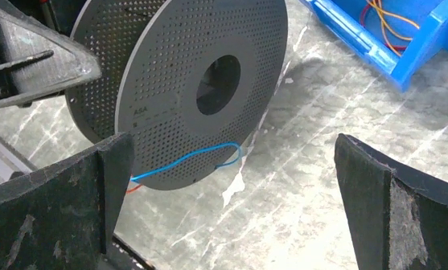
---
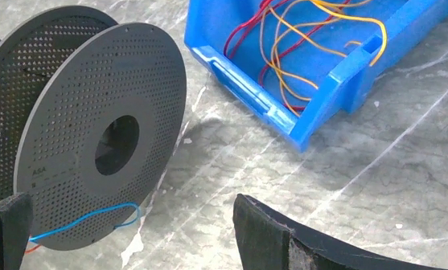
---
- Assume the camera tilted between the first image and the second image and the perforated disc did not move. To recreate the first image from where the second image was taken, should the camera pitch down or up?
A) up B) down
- B
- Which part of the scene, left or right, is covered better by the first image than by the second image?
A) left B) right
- A
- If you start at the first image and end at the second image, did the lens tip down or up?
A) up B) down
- A
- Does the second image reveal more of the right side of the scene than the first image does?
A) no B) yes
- B
